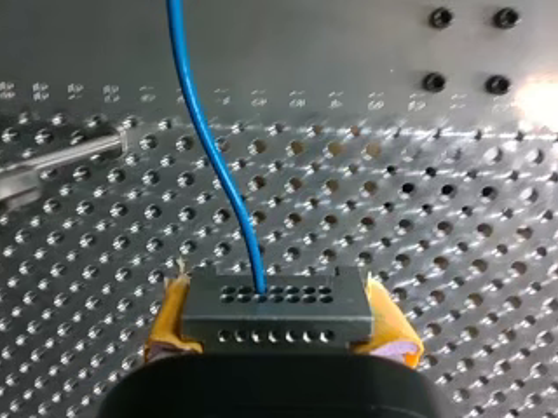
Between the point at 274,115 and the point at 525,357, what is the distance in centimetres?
19.4

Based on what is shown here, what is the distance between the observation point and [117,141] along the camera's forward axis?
283 millimetres

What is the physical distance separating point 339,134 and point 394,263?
0.078 meters

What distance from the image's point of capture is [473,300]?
293 millimetres

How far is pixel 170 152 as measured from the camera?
0.287 m

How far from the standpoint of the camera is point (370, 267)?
293 mm

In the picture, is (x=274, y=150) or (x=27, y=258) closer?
(x=274, y=150)

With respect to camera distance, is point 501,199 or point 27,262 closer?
point 501,199

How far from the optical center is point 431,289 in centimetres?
29.2

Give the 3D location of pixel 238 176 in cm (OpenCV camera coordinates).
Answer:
(-2.2, -1.8, 28.7)

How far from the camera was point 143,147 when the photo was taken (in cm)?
28.9

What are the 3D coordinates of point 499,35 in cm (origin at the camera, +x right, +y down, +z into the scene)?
(10.5, -8.2, 25.5)

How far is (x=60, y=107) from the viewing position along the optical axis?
0.943 feet

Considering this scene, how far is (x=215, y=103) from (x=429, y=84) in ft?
0.357

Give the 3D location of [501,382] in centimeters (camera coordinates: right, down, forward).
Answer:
(12.7, 9.9, 30.1)

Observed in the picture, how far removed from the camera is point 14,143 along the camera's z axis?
0.970 ft

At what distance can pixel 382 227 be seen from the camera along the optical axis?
0.936ft

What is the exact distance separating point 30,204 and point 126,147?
0.070 m

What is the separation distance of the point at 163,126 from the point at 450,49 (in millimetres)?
152

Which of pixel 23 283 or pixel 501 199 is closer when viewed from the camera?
pixel 501 199
